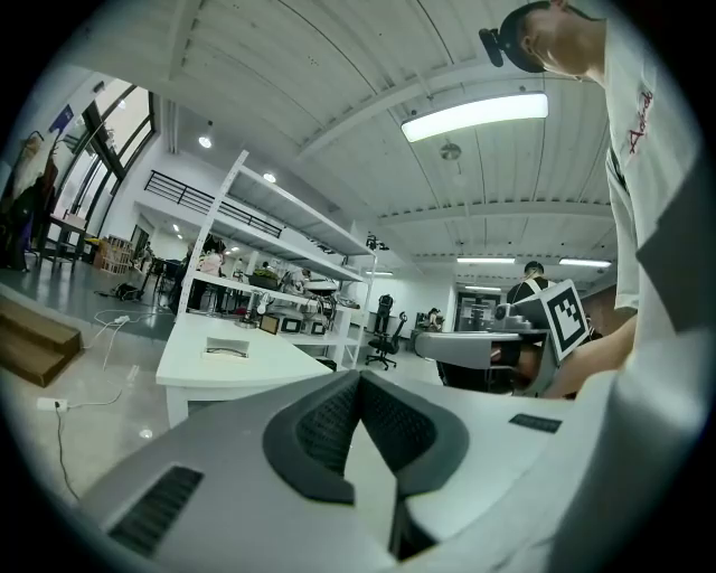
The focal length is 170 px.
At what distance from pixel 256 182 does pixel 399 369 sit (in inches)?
138.91

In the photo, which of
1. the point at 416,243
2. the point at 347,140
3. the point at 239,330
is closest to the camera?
the point at 239,330

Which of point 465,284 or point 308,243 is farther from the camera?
point 308,243

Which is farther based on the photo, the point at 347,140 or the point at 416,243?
the point at 416,243

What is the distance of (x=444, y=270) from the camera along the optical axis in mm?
4407

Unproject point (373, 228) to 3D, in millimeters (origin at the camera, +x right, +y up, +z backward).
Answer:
(304, 1093, -3194)

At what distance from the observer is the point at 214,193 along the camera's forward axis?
3105 millimetres

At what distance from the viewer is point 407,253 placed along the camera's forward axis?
4.364 metres

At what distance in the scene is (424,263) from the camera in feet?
14.702

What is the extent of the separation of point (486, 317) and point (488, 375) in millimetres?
5578

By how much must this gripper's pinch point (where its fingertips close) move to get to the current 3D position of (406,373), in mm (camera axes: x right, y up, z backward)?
(918, -1618, -2799)

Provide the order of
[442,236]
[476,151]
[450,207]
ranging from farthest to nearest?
[442,236] → [450,207] → [476,151]

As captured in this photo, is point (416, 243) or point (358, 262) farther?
point (416, 243)

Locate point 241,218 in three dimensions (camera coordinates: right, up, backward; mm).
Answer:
(-3612, 2053, -4453)

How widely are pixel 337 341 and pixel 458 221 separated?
109.90 inches

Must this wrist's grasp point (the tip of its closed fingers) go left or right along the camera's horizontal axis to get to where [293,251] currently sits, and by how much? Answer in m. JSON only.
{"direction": "left", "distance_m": 0.548}

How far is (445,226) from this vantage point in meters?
2.900

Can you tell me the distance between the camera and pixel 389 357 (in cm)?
380.3

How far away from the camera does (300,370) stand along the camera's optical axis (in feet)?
1.872

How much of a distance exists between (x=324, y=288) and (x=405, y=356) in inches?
135.38

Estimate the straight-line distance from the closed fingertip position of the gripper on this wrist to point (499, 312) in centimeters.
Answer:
18.7

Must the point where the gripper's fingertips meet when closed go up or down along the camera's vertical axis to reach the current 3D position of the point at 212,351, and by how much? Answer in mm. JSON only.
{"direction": "down", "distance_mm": 171}

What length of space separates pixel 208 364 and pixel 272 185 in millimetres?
1302

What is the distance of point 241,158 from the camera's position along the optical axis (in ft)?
2.997

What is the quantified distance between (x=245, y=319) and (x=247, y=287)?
0.250m

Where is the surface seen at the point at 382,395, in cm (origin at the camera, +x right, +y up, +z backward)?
(1.2, -5.5, -7.4)

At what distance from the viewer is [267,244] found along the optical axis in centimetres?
140.7
